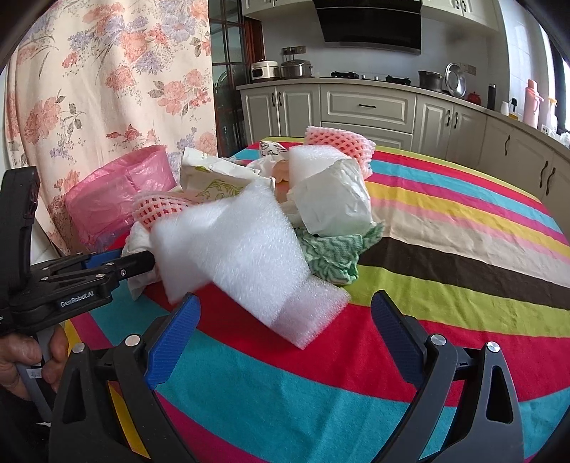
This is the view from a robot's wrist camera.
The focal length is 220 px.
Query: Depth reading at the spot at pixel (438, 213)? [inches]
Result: Depth: 9.6 inches.
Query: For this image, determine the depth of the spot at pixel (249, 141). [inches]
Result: Approximately 79.3 inches.
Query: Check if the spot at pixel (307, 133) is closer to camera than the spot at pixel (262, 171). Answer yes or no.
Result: No
